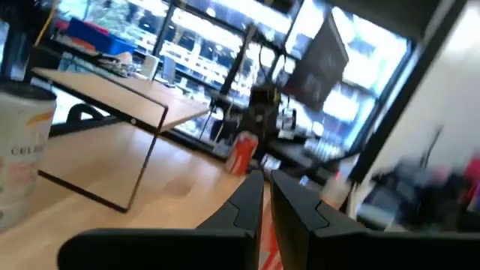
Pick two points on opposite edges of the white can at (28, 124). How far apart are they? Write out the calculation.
Physical size ≈ 12.6 cm
Edges: (28, 85), (28, 196)
Size in pixels = 196 - 85 = 111 px
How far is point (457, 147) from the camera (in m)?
3.339
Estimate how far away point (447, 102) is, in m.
3.231
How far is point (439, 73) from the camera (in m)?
3.161
